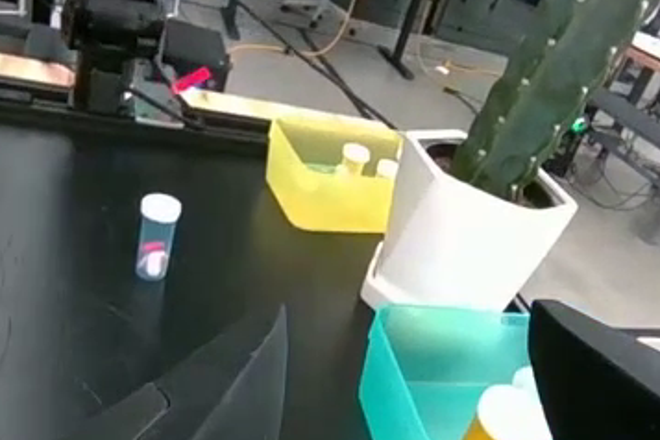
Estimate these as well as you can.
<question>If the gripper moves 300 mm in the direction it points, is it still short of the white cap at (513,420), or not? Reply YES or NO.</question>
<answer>NO</answer>
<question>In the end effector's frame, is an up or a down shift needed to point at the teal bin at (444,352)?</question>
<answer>down</answer>
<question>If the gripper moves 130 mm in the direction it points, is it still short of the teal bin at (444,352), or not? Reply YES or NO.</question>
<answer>YES</answer>
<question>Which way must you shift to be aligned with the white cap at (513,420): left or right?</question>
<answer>right</answer>
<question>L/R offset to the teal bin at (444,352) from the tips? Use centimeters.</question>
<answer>right by 4.6 cm</answer>
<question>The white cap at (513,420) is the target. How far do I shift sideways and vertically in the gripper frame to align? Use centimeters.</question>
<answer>right by 7.2 cm, down by 16.1 cm</answer>
